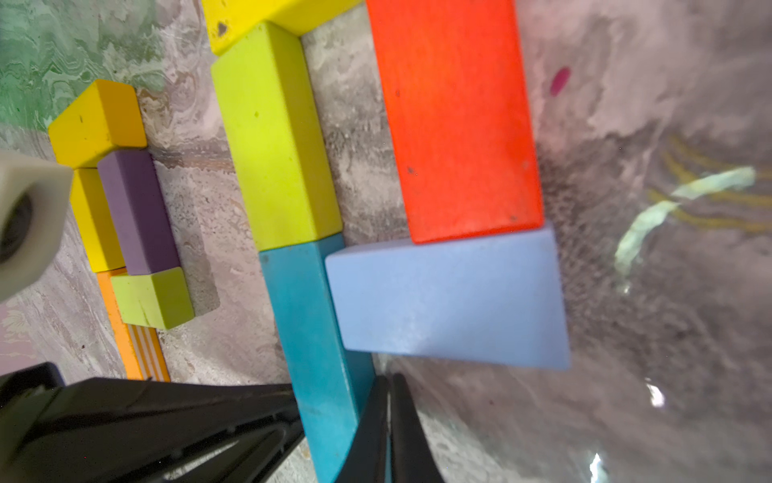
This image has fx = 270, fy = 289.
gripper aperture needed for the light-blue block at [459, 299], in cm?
The light-blue block at [459, 299]: about 2.8 cm.
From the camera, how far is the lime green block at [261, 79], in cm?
Roughly 8.1 cm from the viewpoint.
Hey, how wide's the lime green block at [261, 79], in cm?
Something like 3.2 cm.
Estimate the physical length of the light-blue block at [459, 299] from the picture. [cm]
It's about 5.9 cm long.
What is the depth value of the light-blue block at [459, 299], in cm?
About 6.4 cm from the camera.
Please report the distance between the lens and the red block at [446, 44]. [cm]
Somewhere near 5.5 cm.
